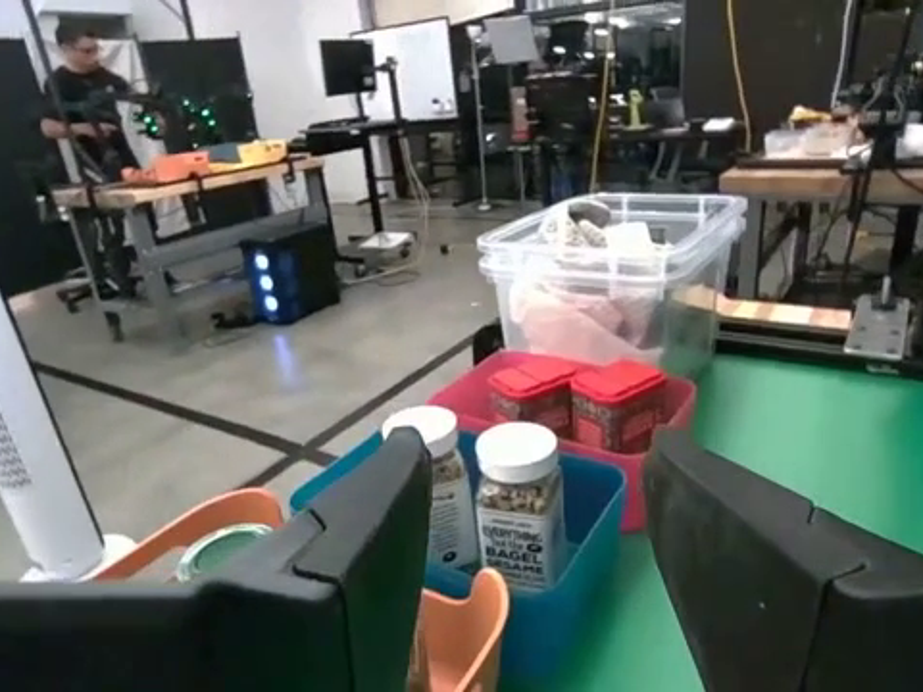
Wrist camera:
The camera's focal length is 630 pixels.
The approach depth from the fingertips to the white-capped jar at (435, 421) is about 0.25 m.
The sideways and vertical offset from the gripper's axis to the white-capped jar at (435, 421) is 0.04 m left and 0.12 m down.
